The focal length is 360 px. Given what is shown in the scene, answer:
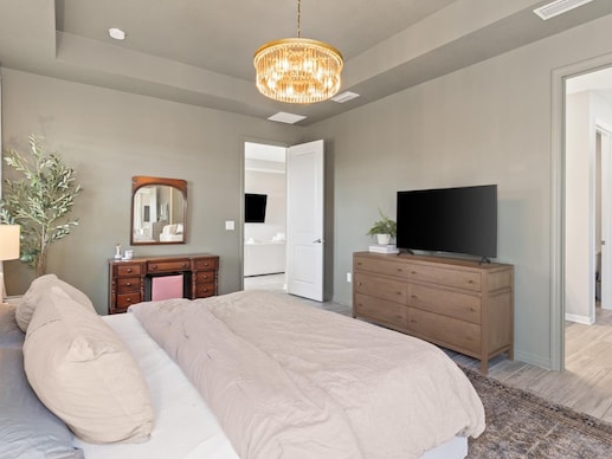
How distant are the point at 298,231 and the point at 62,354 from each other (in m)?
4.59

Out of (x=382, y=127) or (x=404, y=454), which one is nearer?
(x=404, y=454)

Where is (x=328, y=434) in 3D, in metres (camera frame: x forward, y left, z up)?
(1.16, -0.08, -0.66)

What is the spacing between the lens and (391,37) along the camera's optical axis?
3.52m

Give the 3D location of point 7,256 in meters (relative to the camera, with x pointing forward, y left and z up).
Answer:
(2.85, 2.21, -0.20)

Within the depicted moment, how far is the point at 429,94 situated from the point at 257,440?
3852 mm

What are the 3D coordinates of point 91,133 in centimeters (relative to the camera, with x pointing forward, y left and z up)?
(429, 244, 111)

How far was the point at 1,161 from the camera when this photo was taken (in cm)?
378

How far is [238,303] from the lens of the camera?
262 cm

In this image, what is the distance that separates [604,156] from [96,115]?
258 inches

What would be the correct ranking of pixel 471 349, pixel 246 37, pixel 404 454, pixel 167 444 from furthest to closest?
pixel 246 37
pixel 471 349
pixel 404 454
pixel 167 444

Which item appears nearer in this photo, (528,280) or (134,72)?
(528,280)

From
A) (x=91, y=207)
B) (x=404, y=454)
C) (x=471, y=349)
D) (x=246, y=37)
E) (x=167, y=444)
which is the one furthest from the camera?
(x=91, y=207)

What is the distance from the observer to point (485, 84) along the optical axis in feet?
11.0

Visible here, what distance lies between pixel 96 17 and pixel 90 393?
350 cm

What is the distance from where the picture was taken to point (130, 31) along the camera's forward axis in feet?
11.7

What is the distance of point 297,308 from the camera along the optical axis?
248cm

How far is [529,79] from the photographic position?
3023mm

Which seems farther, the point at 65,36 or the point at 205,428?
the point at 65,36

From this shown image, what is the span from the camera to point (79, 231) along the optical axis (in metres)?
4.24

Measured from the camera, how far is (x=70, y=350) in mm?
1097

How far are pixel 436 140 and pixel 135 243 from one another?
376 cm

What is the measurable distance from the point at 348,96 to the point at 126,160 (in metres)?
2.82
